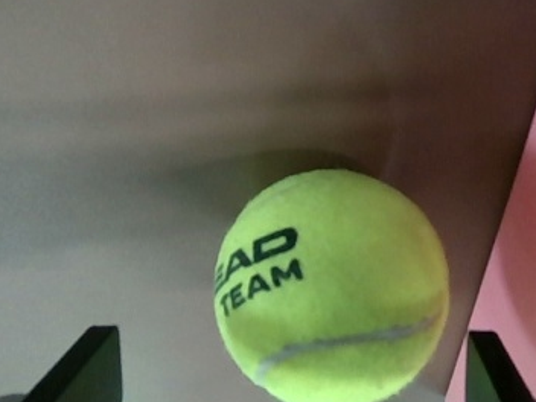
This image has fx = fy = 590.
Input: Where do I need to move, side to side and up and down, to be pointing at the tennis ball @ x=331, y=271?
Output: Right 0.9 centimetres, up 2.9 centimetres.
